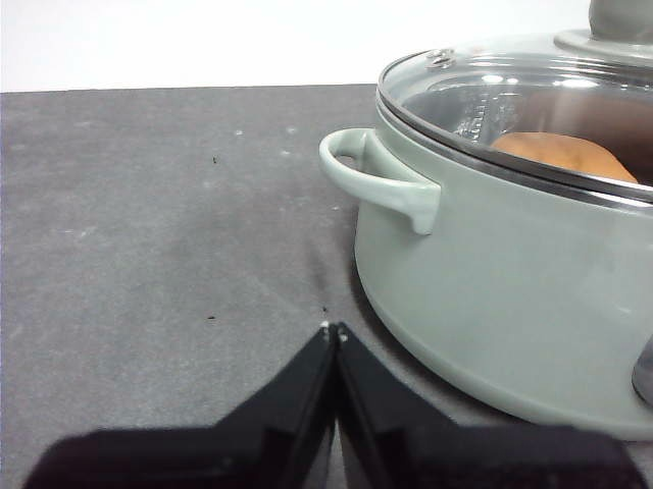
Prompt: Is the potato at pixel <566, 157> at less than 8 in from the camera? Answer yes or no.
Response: No

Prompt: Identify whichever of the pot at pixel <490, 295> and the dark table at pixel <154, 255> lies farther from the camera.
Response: The dark table

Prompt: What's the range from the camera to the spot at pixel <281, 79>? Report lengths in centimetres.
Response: 75.2 cm

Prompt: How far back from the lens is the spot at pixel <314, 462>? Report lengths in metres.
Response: 0.094 m

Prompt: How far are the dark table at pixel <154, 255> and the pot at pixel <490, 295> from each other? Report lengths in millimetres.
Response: 255 mm

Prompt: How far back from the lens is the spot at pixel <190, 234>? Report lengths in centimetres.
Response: 37.6 cm

